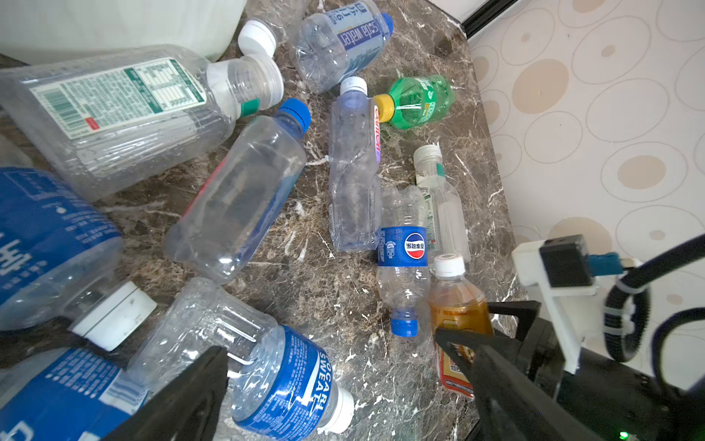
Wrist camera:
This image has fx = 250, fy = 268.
**Treating the picture as a map oriented with north at the top, which is further south: the green bottle at pixel (419, 100) or the Pepsi-labelled bottle at pixel (402, 270)?**
the Pepsi-labelled bottle

**Sliding the camera sideways to centre the blue-labelled bottle at pixel (216, 236), which way should it move, right or left?**
left

**To crop this photo so the blue-labelled bottle at pixel (216, 236) stays in but the green bottle at pixel (419, 100) is cut off, which side should I trim from, left or right?**
right

**Would the green bottle at pixel (419, 100) need a longer hook than the blue-labelled bottle at pixel (216, 236) to pull it in to the camera?**
yes

